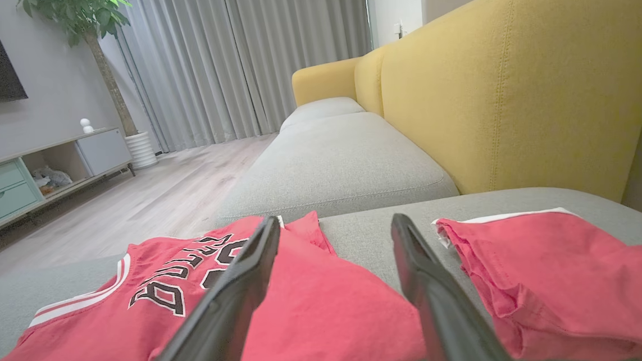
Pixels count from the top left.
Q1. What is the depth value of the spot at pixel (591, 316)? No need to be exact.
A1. Somewhere near 15 cm.

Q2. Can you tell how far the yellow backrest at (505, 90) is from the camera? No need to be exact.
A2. Its depth is about 46 cm.

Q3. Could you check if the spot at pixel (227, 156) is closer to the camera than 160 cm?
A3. No

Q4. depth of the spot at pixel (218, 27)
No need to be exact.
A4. 333 cm from the camera.

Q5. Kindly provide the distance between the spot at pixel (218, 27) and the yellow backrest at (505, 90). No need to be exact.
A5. Somewhere around 361 cm.

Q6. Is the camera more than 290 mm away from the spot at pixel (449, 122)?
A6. Yes

